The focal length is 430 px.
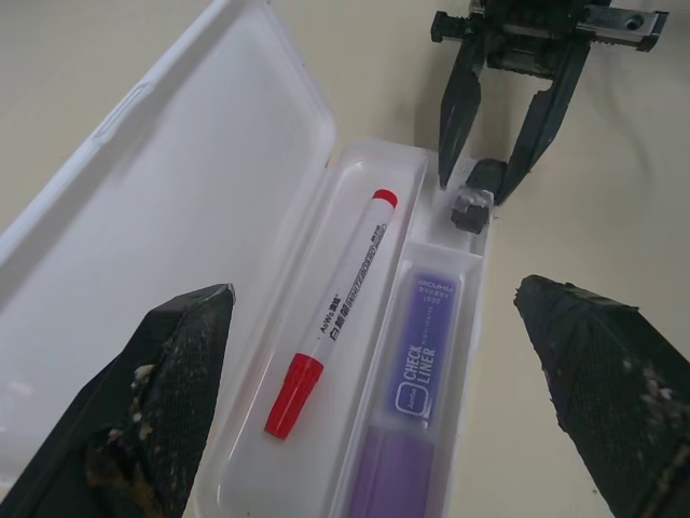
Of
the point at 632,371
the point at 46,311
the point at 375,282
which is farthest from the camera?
the point at 375,282

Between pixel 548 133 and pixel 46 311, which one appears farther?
pixel 548 133

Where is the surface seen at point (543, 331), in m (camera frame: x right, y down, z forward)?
(0.044, 0.016, 0.093)

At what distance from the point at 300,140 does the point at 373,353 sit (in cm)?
11.7

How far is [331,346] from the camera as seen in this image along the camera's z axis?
0.181m

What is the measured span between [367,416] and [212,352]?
0.337ft

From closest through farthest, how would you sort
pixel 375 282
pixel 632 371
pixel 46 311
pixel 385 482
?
1. pixel 632 371
2. pixel 46 311
3. pixel 385 482
4. pixel 375 282

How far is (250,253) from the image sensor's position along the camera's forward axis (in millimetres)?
192

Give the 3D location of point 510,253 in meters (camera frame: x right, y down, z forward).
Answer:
(0.085, -0.004, 0.217)

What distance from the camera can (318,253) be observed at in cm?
21.3

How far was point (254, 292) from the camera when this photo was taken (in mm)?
195

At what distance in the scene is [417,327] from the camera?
0.589 ft

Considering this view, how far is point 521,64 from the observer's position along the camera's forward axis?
20.7 cm

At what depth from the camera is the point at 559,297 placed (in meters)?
0.087

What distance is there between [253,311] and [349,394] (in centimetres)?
5.6

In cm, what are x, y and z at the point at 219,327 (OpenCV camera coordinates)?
(-2.8, 1.5, 9.5)

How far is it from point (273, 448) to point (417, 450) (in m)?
0.057

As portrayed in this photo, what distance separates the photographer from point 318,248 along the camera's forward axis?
21.4cm

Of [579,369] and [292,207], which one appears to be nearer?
[579,369]

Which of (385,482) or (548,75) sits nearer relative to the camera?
(385,482)

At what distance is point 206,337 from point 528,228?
190mm

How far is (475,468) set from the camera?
0.167 metres
